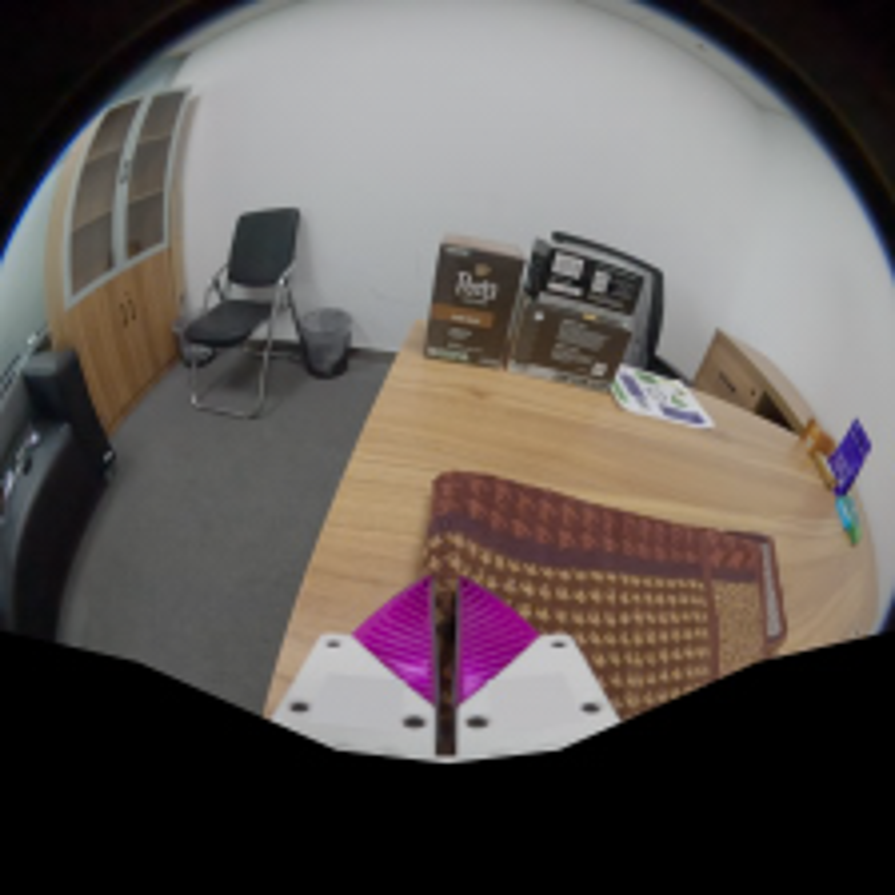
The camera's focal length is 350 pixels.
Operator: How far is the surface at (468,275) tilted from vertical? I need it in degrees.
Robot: 3°
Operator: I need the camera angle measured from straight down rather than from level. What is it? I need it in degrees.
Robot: 46°
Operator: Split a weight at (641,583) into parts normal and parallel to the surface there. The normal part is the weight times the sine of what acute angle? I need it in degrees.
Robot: 87°
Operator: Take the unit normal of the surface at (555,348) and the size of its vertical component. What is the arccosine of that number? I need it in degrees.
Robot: 86°
